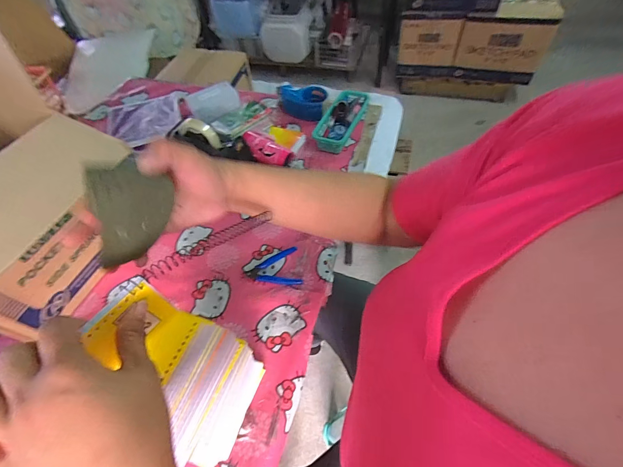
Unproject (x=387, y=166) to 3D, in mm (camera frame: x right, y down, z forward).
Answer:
(310, -271, 1268)

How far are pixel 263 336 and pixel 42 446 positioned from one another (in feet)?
1.311

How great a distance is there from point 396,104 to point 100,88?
1.428m

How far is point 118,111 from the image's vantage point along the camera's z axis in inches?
37.58

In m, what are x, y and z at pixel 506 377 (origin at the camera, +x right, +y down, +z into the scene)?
(0.111, 0.083, 0.179)

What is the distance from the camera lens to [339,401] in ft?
3.729

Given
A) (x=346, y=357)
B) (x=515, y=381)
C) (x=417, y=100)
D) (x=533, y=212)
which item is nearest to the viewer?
(x=515, y=381)

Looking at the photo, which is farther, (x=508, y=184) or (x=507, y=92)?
(x=507, y=92)

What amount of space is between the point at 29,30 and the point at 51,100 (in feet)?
0.915

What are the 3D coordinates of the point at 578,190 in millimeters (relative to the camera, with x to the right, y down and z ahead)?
(157, -26, 184)

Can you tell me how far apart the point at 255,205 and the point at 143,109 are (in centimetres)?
77.6

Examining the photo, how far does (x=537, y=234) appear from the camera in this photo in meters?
0.192

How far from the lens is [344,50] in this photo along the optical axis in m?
2.021

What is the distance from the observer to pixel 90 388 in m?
0.179

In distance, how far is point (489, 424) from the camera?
0.170m

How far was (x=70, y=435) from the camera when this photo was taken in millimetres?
169

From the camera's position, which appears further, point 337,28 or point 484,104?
point 337,28

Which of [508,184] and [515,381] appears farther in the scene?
[508,184]

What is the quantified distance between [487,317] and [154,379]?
0.224 meters

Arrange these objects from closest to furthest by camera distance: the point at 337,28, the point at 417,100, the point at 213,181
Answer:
the point at 213,181 < the point at 417,100 < the point at 337,28

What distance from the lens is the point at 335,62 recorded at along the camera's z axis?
2.083 metres

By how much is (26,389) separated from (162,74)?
142.0 cm

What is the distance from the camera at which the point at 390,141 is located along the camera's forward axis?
132.0cm
